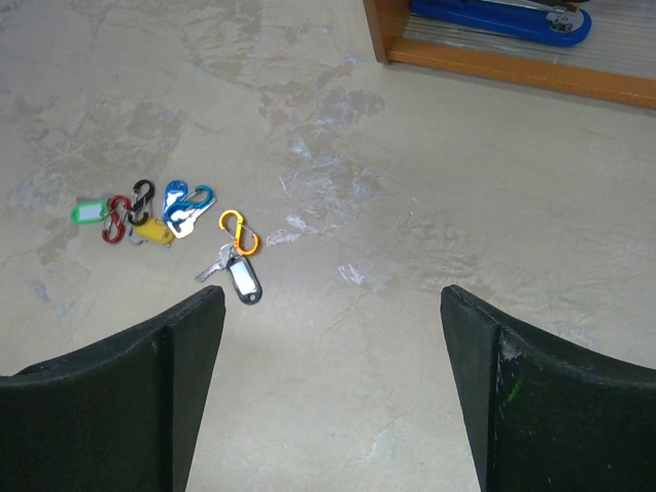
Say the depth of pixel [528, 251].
0.32 metres
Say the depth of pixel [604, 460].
0.06 metres
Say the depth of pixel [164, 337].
0.10 metres
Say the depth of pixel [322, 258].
0.36 metres
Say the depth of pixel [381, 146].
0.37 metres
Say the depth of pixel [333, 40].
0.40 metres
